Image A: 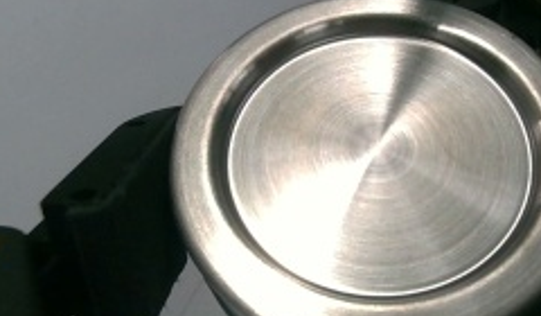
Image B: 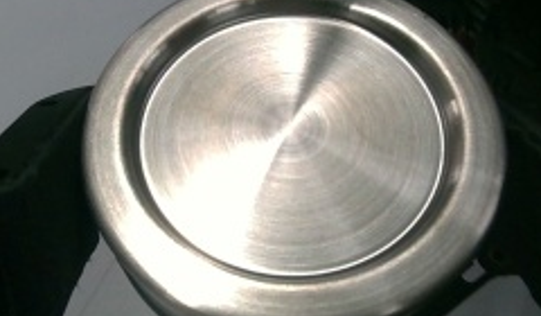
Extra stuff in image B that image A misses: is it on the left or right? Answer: right
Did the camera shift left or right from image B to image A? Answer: left
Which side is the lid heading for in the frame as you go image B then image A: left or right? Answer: right
